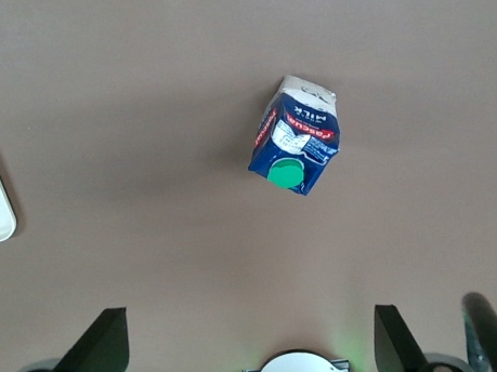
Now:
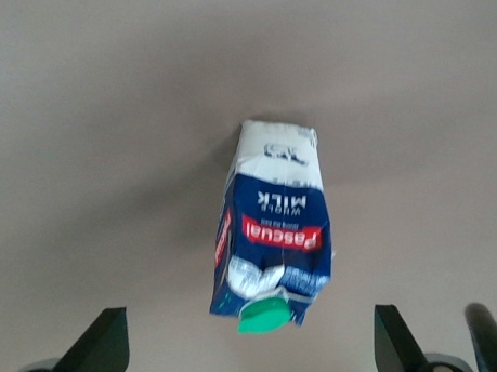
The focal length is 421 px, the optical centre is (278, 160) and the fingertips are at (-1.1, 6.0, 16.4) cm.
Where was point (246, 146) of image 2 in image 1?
[288, 84]
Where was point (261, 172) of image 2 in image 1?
[298, 97]
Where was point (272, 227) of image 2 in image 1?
[302, 123]
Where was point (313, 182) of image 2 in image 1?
[331, 112]
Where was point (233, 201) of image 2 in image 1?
[279, 103]
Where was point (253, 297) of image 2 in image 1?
[285, 151]
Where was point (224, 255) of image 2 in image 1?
[268, 130]
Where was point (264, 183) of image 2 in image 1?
[299, 103]
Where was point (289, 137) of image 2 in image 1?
[318, 89]
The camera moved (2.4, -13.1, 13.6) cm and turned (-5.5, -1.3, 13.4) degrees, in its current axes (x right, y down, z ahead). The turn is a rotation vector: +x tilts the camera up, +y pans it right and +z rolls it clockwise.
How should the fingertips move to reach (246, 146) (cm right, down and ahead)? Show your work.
In image 1: (288, 84)
Lens distortion: small
With the camera's turn undone = (288, 84) rotated by (5.5, 1.3, -13.4) degrees = (275, 40)
Disparity in y = 40 - 146 = -106 px
Pixels from centre = 40 - 160 = -120 px
Depth = (focal length × move down - pixels from centre × move ahead) / disparity = (421 × (-13.1) - (-120) × 13.6) / (-106) = (-5515.1 - (-1632)) / (-106) = -3883.1 / (-106) = 36.6 cm
Right of the camera = (x - centre x) × depth / focal length = (246 - 278) × 36.6 / 421 = -2.8 cm
Down from the camera = (y - centre y) × depth / focal length = (146 - 160) × 36.6 / 421 = -1.2 cm
Offset = (right, down, depth) - fingertips = (-2.8, -1.2, 36.6) - (-1.1, 6.0, 16.4) = (-1.7, -7.2, 20.2) cm
Between the fingers? no
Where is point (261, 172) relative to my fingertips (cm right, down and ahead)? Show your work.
In image 1: (298, 97)
Lens distortion: small
With the camera's turn undone = (298, 97) rotated by (5.5, 1.3, -13.4) degrees = (288, 51)
Disparity in y = 51 - 172 = -121 px
Pixels from centre = 51 - 160 = -109 px
Depth = (focal length × move down - pixels from centre × move ahead) / disparity = (421 × (-13.1) - (-109) × 13.6) / (-121) = (-5515.1 - (-1482.4)) / (-121) = -4032.7 / (-121) = 33.3 cm
Right of the camera = (x - centre x) × depth / focal length = (261 - 278) × 33.3 / 421 = -1.3 cm
Down from the camera = (y - centre y) × depth / focal length = (172 - 160) × 33.3 / 421 = 0.9 cm
Offset = (right, down, depth) - fingertips = (-1.3, 0.9, 33.3) - (-1.1, 6.0, 16.4) = (-0.2, -5.1, 16.9) cm
Between the fingers? no
